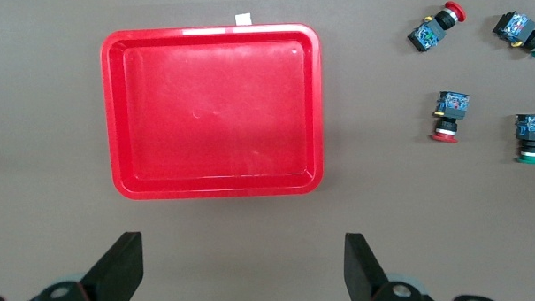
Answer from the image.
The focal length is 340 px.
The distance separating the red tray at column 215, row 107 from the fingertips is 39.7 centimeters.
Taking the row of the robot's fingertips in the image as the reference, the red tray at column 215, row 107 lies above it.
